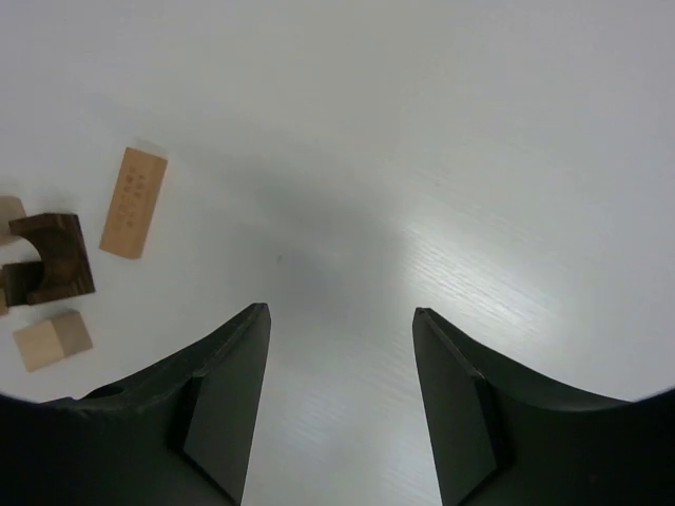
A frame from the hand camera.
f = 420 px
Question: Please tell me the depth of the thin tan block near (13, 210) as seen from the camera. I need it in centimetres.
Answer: 29.5 centimetres

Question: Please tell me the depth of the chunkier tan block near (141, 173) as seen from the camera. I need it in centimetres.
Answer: 28.4 centimetres

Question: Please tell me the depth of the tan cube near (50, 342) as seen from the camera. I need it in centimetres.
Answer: 27.9 centimetres

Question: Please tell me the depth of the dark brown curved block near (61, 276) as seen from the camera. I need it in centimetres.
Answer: 29.2 centimetres

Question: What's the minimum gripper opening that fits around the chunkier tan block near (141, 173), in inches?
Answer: 1.1 inches

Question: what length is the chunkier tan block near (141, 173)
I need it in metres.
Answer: 0.074 metres

